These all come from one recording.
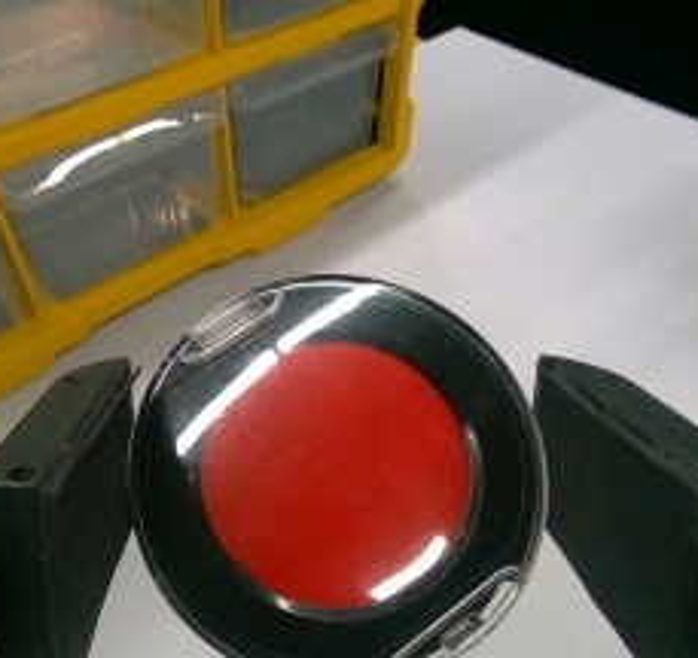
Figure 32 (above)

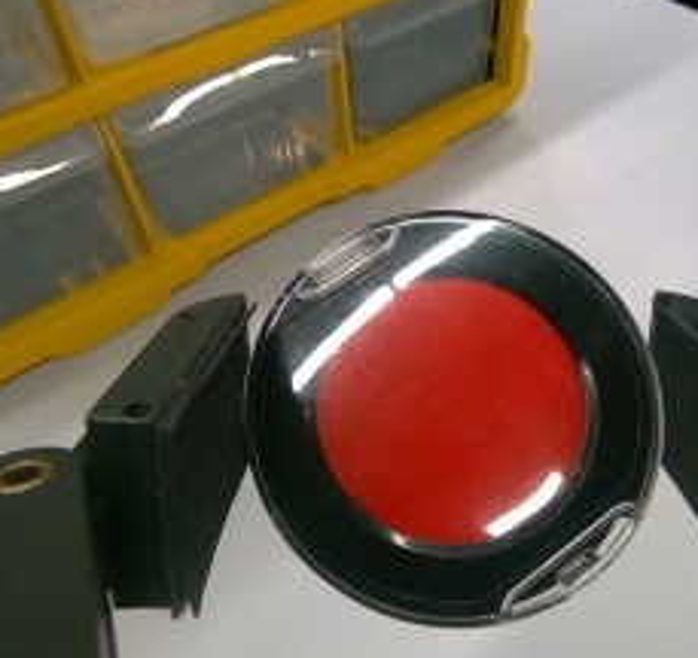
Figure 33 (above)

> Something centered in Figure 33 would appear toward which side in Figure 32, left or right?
left
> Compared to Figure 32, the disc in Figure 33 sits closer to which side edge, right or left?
right
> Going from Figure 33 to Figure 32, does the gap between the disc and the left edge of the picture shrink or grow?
shrink
